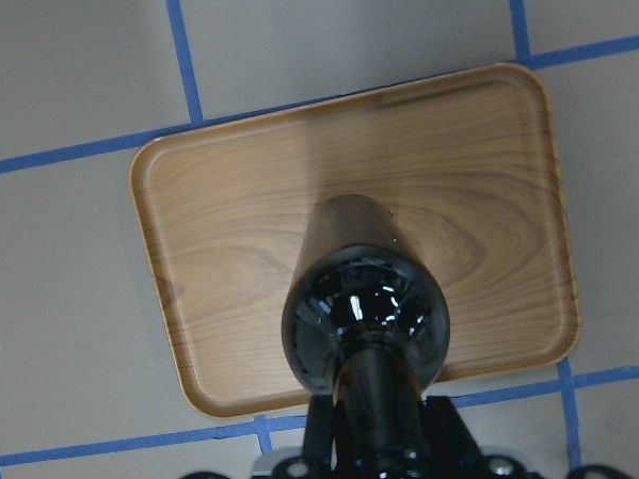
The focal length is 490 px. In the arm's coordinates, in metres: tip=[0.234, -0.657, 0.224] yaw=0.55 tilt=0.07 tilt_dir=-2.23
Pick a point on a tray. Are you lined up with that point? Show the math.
Tray: at (234, 205)
Going straight down, the gripper lands at: (378, 286)
Error right in the picture ≈ -0.110 m
Error up in the picture ≈ 0.062 m
Picture right, in the arm's axes = (cos(yaw), sin(yaw)) = (cos(0.55), sin(0.55)) = (0.853, 0.523)
Picture up, in the arm's axes = (-sin(yaw), cos(yaw)) = (-0.523, 0.853)
Move = error right · picture right + error up · picture up = -0.110 · (0.853, 0.523) + 0.062 · (-0.523, 0.853) = (-0.126, -0.005) m
Goal = tip + move = (0.234, -0.657) + (-0.126, -0.005) = (0.108, -0.662) m
Length of the move = √((-0.126)² + (-0.005)²) = 0.126 m
Lined up (within 0.02 m)? 0.126 ≥ 0.02, so no
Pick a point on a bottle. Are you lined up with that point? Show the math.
Bottle: at (367, 323)
Going straight down, the gripper lands at: (378, 286)
Error right in the picture ≈ -0.005 m
Error up in the picture ≈ 0.026 m, ignoring height (the point only appears below the landing spot because of the viewpoint)
Picture right, in the arm's axes = (cos(yaw), sin(yaw)) = (cos(0.55), sin(0.55)) = (0.853, 0.523)
Picture up, in the arm's axes = (-sin(yaw), cos(yaw)) = (-0.523, 0.853)
Move = error right · picture right + error up · picture up = -0.005 · (0.853, 0.523) + 0.026 · (-0.523, 0.853) = (-0.018, 0.020) m
Goal = tip + move = (0.234, -0.657) + (-0.018, 0.020) = (0.216, -0.637) m
Length of the move = √((-0.018)² + 0.020²) = 0.027 m
Lined up (within 0.02 m)? 0.027 ≥ 0.02, so no
